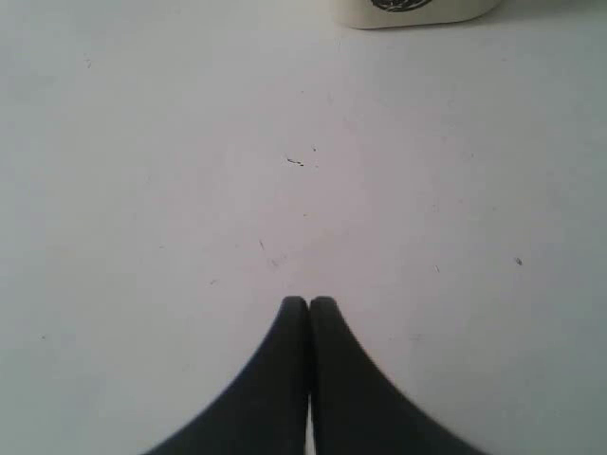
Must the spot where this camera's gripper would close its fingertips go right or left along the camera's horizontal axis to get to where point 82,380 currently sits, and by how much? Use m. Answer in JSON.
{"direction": "left", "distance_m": 0.108}

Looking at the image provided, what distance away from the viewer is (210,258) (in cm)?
26.8

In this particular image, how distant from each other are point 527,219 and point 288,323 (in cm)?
20.1

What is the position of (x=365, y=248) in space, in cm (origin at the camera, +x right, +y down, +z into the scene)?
(3.5, 2.3, 25.7)

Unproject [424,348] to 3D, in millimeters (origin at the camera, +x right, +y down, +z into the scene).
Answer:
(56, 65, 216)

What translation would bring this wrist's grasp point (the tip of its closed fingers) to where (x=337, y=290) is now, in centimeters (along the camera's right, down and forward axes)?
(1.7, 1.2, 12.2)

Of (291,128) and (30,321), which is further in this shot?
(291,128)

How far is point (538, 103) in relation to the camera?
0.32m

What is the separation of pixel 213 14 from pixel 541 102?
0.32 m

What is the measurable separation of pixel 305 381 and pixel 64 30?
0.52 meters

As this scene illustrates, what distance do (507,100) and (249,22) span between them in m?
0.25

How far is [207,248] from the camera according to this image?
0.894ft

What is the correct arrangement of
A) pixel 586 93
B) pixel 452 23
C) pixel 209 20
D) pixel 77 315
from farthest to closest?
1. pixel 209 20
2. pixel 452 23
3. pixel 586 93
4. pixel 77 315

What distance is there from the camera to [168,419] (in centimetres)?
21.1

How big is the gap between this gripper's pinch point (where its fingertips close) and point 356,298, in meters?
0.12

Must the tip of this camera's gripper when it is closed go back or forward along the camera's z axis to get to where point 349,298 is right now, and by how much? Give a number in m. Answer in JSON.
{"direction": "forward", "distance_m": 0.118}

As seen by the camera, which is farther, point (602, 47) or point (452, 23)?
point (452, 23)

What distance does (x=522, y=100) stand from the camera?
0.32 metres

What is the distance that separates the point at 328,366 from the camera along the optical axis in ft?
0.27

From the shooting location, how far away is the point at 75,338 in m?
0.25

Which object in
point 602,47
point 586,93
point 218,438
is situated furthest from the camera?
point 602,47

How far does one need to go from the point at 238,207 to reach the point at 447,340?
144 mm

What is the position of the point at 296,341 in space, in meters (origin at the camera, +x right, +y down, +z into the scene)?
(-0.001, 0.027, 0.092)

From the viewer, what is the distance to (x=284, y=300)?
0.23m

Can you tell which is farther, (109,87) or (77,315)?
(109,87)

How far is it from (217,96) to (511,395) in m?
0.29

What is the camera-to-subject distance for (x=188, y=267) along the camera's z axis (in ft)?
0.87
